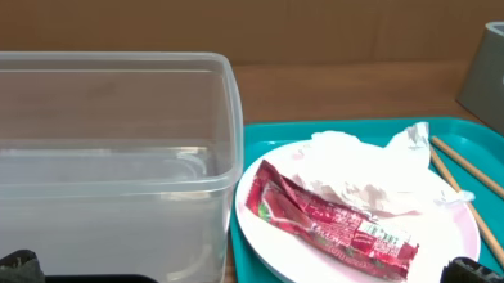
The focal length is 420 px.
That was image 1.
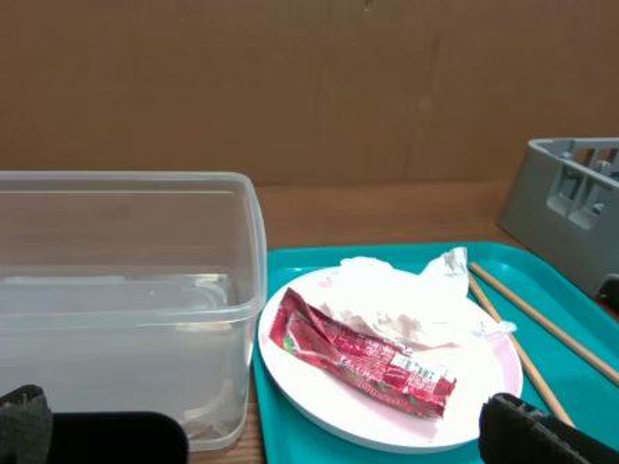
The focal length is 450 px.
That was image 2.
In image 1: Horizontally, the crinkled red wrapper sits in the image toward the right.
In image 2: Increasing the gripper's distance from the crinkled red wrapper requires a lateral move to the left.
